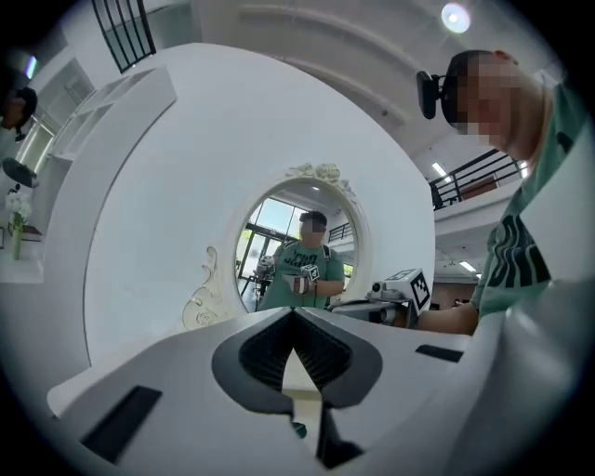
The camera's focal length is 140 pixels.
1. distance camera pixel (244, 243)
around 17.5 inches
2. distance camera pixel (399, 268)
around 22.3 inches
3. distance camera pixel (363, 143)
around 25.6 inches
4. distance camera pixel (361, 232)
around 20.5 inches
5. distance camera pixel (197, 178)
around 16.7 inches
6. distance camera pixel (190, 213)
around 15.8 inches
